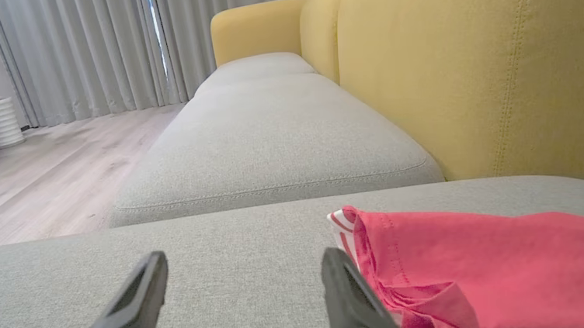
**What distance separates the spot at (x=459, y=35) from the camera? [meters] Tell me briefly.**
From where the picture was taken, the spot at (x=459, y=35) is about 0.622 meters away.

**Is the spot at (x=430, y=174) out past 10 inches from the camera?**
Yep

